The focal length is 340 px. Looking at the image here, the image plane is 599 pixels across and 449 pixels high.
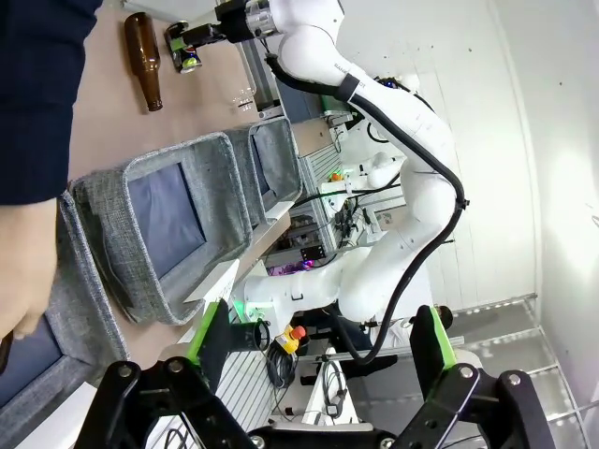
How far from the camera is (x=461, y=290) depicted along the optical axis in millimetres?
2870

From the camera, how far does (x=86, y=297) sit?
0.990ft

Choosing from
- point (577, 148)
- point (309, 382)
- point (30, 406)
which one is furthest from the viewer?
point (577, 148)

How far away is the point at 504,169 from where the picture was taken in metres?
2.415

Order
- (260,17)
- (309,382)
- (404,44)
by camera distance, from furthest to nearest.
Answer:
1. (404,44)
2. (309,382)
3. (260,17)

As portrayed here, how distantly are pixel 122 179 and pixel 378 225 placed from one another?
2.433 metres

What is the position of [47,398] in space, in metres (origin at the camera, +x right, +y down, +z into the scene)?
(-0.271, 0.182, 0.258)

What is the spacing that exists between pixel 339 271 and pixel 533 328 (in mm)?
2638

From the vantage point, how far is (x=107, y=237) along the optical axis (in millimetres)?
364

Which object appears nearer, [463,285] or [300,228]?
[300,228]

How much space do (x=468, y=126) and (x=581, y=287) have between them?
1527 mm

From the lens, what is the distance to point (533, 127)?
6.831 feet

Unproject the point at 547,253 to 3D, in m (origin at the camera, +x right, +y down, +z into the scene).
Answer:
(2.036, 0.201, 2.258)

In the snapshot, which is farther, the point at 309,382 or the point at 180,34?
the point at 309,382

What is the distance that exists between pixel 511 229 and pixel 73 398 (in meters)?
3.075

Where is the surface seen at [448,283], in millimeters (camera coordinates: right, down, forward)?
(1380, 502, 2898)

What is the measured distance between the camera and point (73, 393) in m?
0.277

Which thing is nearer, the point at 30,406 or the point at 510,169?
the point at 30,406

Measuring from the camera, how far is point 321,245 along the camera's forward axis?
6.582 ft

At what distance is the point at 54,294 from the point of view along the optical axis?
30.1 cm

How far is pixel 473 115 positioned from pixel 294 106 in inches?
63.12

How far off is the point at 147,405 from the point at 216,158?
0.550 meters

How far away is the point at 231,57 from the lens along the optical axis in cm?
98.2
